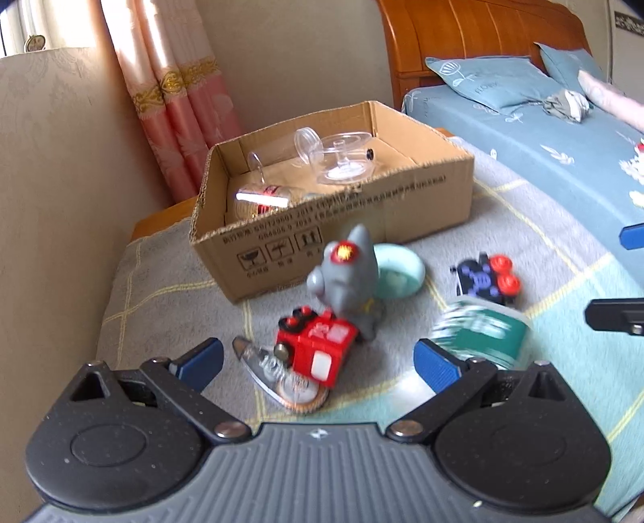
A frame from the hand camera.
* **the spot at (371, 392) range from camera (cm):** 19
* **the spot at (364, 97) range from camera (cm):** 125
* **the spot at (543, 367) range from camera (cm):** 8
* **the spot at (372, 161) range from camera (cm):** 37
